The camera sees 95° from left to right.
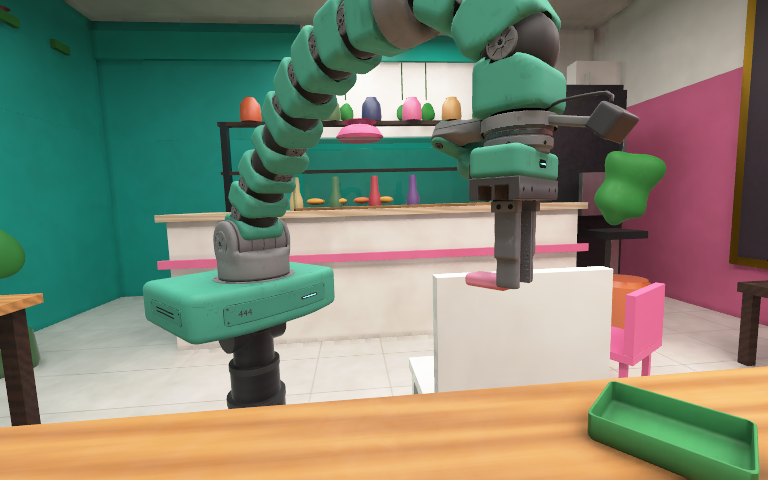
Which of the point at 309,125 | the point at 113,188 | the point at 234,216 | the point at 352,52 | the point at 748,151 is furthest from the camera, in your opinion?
the point at 113,188

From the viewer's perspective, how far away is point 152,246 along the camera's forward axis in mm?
4251

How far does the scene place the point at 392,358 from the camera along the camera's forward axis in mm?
2362

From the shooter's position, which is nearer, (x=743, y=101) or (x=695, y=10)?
(x=743, y=101)

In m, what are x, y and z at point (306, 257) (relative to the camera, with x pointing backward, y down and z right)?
(-2.552, 0.127, -0.562)

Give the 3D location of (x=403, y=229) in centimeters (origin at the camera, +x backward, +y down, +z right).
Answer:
(-267.1, -8.0, 14.8)

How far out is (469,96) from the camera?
443.5 centimetres

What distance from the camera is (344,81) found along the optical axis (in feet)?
1.863

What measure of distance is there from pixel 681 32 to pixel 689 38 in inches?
4.94

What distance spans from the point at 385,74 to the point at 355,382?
364.6cm

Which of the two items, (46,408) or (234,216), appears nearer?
(234,216)

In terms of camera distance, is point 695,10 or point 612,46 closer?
point 695,10

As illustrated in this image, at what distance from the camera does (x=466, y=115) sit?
14.615 ft

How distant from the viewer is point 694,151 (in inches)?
128.39

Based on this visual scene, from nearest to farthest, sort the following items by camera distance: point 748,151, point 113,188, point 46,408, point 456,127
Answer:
point 456,127 < point 46,408 < point 748,151 < point 113,188

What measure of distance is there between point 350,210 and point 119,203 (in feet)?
10.852

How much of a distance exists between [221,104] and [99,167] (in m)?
1.526

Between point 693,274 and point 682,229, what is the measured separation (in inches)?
17.22

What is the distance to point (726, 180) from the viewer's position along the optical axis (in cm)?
299.4

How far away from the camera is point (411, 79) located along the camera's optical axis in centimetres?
434.6

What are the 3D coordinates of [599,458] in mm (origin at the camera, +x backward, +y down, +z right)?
(-358, 222, 219)

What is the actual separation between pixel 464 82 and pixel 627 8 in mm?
1899

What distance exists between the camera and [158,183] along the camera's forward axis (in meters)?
4.187
